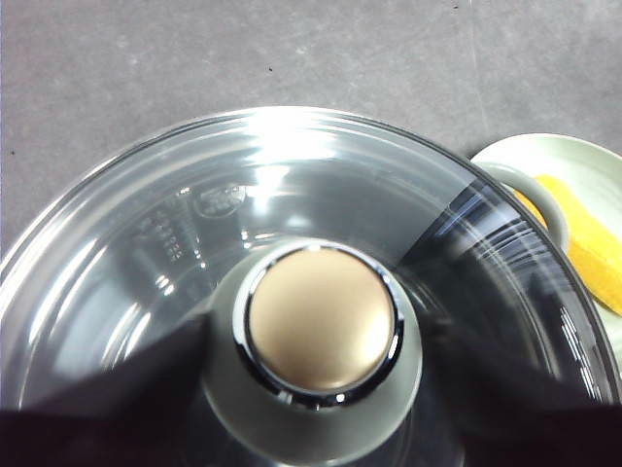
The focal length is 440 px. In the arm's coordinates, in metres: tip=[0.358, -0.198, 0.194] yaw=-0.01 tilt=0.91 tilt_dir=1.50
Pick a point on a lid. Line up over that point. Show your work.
Lid: at (139, 242)
Spot straight below the gripper: (318, 323)
Error right in the picture ≈ -0.079 m
Error up in the picture ≈ 0.057 m
Picture right, in the arm's axes = (cos(yaw), sin(yaw)) = (cos(-0.01), sin(-0.01)) = (1.000, -0.010)
Picture up, in the arm's axes = (-sin(yaw), cos(yaw)) = (0.010, 1.000)
Move = error right × picture right + error up × picture up = -0.079 × (1.000, -0.010) + 0.057 × (0.010, 1.000) = (-0.078, 0.058) m
Target = tip + move = (0.358, -0.198) + (-0.078, 0.058) = (0.280, -0.140) m
Distance to move = √((-0.078)² + 0.058²) = 0.097 m
Lined up to begin with (within 0.02 m)? 0.097 ≥ 0.02, so no
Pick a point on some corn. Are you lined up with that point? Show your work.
Corn: at (595, 250)
Spot straight below the gripper: (318, 323)
Error right in the picture ≈ 0.209 m
Error up in the picture ≈ 0.109 m
Picture right, in the arm's axes = (cos(yaw), sin(yaw)) = (cos(-0.01), sin(-0.01)) = (1.000, -0.010)
Picture up, in the arm's axes = (-sin(yaw), cos(yaw)) = (0.010, 1.000)
Move = error right × picture right + error up × picture up = 0.209 × (1.000, -0.010) + 0.109 × (0.010, 1.000) = (0.210, 0.107) m
Target = tip + move = (0.358, -0.198) + (0.210, 0.107) = (0.568, -0.091) m
Distance to move = √(0.210² + 0.107²) = 0.236 m
Lined up (within 0.02 m)? 0.236 ≥ 0.02, so no
